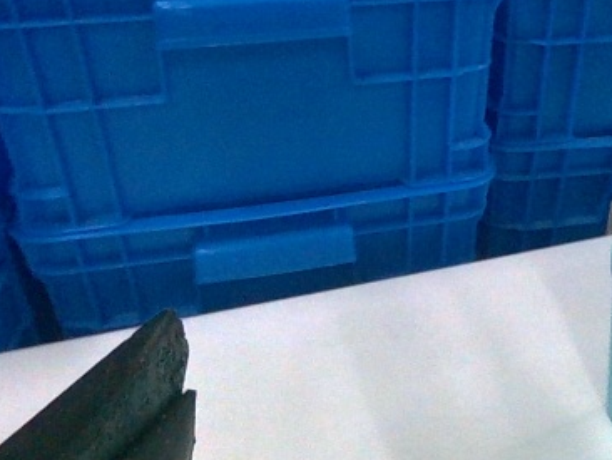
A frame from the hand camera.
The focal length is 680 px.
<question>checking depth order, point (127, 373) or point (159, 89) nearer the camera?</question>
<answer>point (127, 373)</answer>
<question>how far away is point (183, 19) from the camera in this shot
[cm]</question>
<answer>36.1</answer>
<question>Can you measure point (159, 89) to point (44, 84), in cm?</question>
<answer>5.9</answer>
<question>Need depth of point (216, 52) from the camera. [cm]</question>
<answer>38.7</answer>
